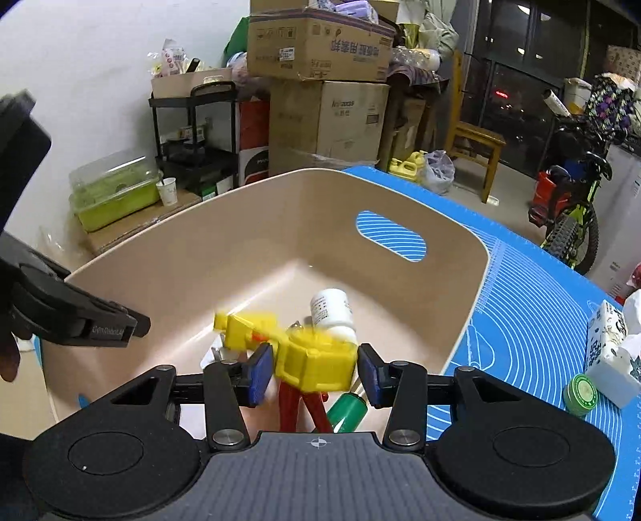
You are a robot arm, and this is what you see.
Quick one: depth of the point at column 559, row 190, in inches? Roughly 45.2 in.
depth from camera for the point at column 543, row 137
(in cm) 199.0 cm from the camera.
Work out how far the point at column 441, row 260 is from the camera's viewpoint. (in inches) I'd estimate 9.9 in.
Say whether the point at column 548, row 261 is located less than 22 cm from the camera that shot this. No
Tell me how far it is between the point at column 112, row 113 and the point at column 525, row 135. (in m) Somewhere around 3.144 m.
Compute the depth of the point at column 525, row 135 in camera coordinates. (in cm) It's roughly 211.6 cm from the lens.
